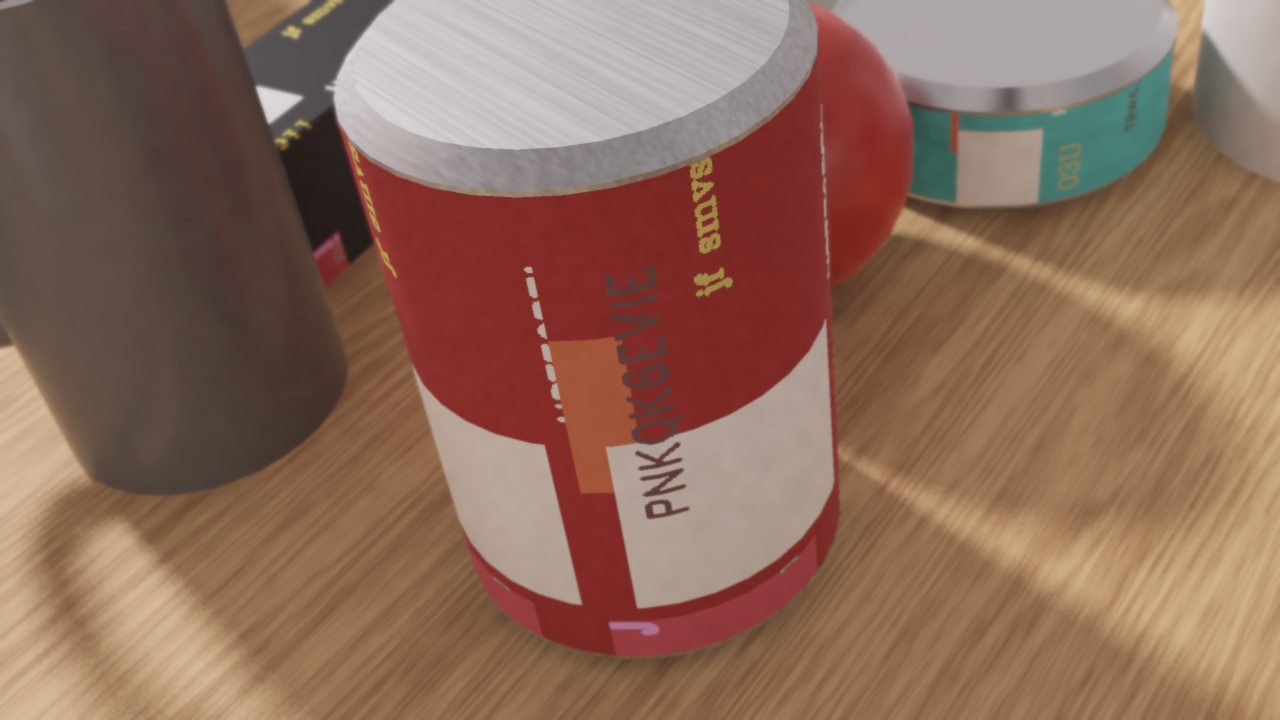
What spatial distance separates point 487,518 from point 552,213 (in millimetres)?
73

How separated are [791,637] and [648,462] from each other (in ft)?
0.187

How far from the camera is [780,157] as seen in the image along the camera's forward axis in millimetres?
204

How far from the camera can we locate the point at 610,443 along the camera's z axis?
221 mm

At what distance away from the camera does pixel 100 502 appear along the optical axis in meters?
0.312

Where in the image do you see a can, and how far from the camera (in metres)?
(1024,93), 0.326 metres

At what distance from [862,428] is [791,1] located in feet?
0.367

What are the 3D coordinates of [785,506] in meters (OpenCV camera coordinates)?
(0.025, 0.025, 0.246)

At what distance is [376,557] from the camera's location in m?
0.289

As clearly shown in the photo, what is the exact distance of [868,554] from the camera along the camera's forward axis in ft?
0.899

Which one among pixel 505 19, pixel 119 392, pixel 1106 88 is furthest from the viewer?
pixel 1106 88

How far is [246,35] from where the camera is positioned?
1.551ft

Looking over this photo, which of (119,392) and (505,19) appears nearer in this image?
(505,19)

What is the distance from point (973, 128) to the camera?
1.087 feet

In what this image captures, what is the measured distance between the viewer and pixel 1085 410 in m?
0.296

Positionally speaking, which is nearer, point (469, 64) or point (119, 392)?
point (469, 64)

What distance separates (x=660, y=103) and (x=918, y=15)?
7.14 inches

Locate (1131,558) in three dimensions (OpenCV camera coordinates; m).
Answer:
(0.091, 0.037, 0.266)
